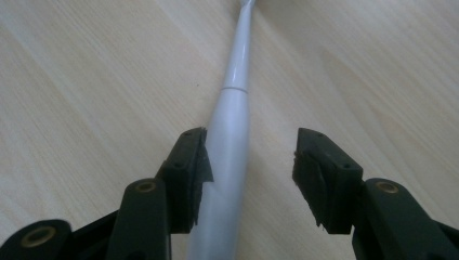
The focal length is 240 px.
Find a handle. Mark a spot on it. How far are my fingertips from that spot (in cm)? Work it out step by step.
Where the fingertips would meet: pixel (247, 143), depth ≈ 11.2 cm
Handle: pixel (232, 134), depth ≈ 10.9 cm
Forward = object depth − fingertip depth = 10.9 − 11.2 = -0.3 cm
Right of the fingertips ≈ -0.7 cm
Down from the fingertips ≈ -0.4 cm
Total distance = √(forward² + right² + down²) = √((-0.3)² + (-0.7)² + (-0.4)²) = 0.9 cm
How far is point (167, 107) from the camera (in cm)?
14.7
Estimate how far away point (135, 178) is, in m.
0.141
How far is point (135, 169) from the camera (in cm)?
14.1
